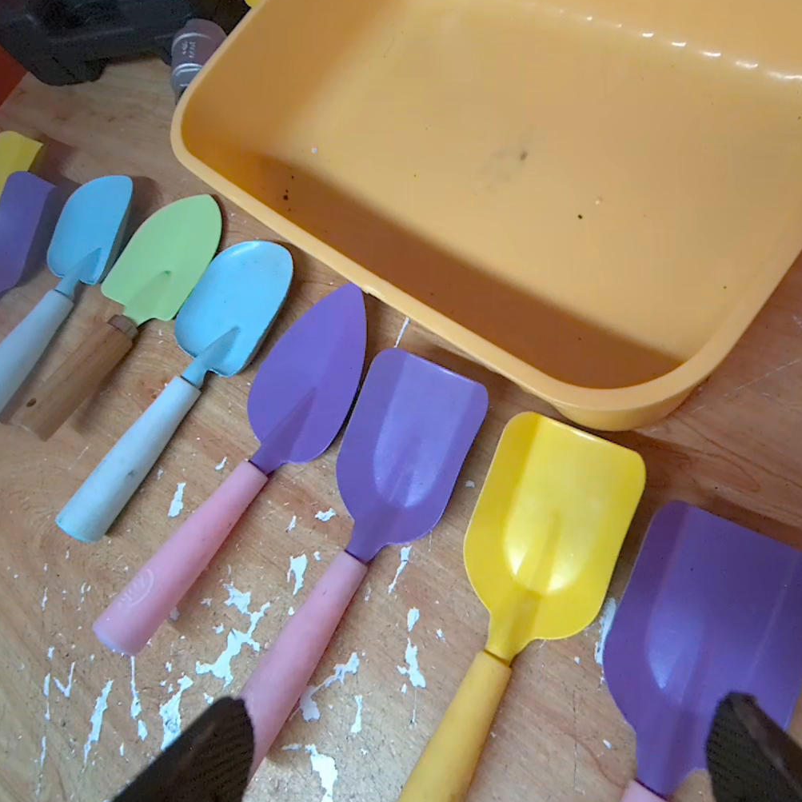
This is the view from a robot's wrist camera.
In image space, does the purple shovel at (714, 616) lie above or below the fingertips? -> above
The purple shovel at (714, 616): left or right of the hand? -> right
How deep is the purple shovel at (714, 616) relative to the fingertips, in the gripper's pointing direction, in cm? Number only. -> 10.0
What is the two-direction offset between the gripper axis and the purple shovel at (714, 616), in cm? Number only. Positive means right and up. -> [9.4, -7.6]
